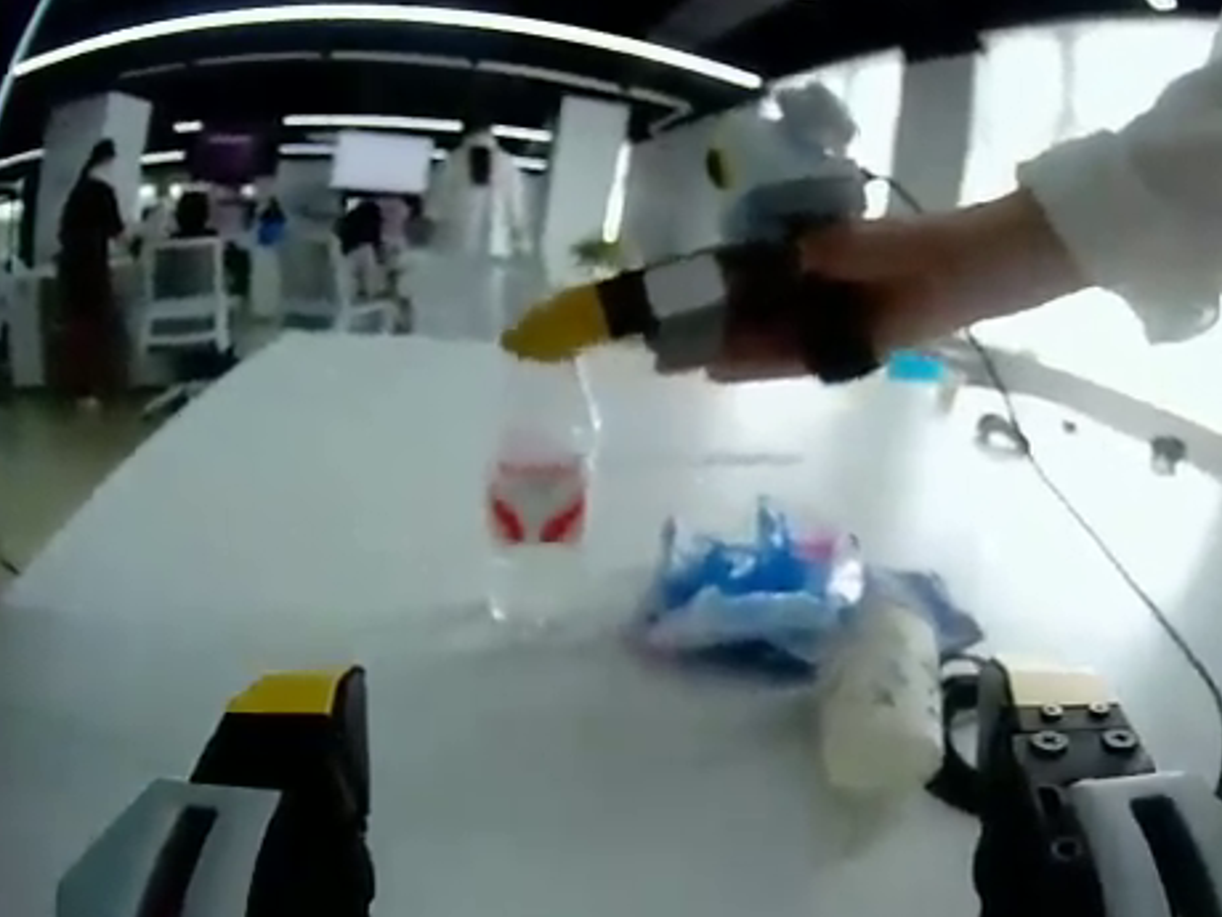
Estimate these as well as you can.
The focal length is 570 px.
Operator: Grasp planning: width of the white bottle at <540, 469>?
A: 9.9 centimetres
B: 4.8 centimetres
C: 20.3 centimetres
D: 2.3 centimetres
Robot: B
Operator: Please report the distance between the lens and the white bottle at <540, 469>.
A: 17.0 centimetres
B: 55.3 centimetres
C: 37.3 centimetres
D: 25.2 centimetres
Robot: D
